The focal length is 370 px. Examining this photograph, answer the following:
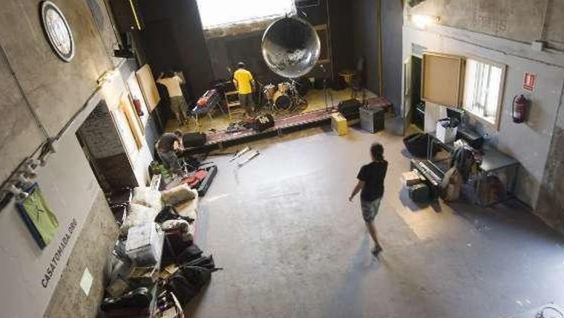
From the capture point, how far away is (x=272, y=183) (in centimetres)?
876

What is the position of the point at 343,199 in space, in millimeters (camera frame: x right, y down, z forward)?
(1299, 847, 7756)

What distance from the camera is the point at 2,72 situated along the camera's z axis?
13.8ft

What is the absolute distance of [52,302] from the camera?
4.06 meters

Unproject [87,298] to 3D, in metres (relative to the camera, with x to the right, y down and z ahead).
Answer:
(-2.51, 1.79, 4.83)

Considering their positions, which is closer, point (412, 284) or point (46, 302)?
point (46, 302)

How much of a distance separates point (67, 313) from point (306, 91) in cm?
1070

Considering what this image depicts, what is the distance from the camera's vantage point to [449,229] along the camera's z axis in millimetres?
6499

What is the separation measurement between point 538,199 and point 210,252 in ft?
19.4

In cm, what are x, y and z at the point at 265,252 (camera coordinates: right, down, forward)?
(-30, 169, 667)

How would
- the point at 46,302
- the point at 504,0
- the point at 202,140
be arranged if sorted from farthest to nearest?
the point at 202,140, the point at 504,0, the point at 46,302

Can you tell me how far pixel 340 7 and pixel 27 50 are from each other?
10.2 meters

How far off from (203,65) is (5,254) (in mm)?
10220

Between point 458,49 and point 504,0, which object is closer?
point 504,0

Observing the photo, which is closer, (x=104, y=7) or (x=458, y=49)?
(x=458, y=49)

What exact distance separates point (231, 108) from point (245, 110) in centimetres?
82

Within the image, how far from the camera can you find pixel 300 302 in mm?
5559

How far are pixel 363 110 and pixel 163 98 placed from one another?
663cm

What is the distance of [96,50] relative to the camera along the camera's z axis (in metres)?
7.66

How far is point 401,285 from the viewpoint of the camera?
5522 mm

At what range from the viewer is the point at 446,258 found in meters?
5.88

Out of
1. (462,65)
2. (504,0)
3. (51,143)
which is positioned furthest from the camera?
(462,65)

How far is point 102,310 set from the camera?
502 cm
